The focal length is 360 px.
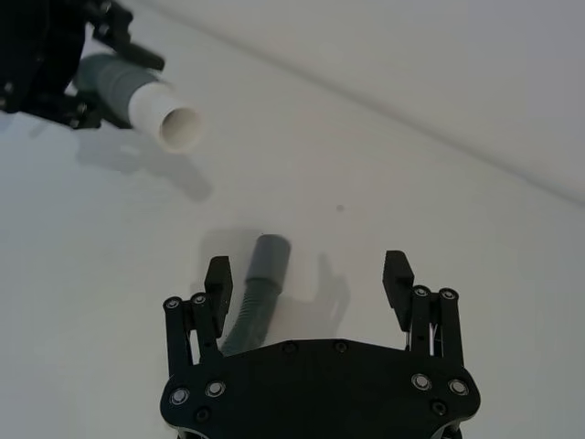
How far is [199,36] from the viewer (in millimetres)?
471

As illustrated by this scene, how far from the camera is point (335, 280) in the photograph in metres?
0.285

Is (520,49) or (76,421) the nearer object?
(76,421)

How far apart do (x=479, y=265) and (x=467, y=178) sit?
10.3 centimetres

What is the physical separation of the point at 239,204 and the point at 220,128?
0.098 m

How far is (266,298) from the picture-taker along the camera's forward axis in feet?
0.858

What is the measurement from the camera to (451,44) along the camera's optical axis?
0.334m

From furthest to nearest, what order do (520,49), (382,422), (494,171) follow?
(494,171)
(520,49)
(382,422)

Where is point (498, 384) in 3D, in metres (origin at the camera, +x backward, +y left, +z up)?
(-0.251, -0.144, -0.117)

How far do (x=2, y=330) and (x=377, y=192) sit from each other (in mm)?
309

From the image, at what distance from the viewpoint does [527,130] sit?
35.0 centimetres

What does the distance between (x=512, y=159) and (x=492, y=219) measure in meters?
0.089

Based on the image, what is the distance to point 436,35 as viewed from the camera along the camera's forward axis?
13.18 inches

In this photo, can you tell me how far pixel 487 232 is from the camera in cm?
32.6

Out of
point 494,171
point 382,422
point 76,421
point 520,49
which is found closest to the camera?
point 382,422

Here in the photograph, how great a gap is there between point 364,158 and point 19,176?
314 mm

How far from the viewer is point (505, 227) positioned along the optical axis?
0.332 m

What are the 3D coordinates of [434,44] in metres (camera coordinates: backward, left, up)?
(-0.341, -0.134, 0.168)

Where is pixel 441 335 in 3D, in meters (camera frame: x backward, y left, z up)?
(-0.133, -0.055, -0.043)

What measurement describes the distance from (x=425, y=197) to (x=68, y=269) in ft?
1.020

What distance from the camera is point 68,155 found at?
0.326 m

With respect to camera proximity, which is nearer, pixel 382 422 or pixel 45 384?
pixel 382 422

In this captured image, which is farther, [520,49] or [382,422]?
[520,49]
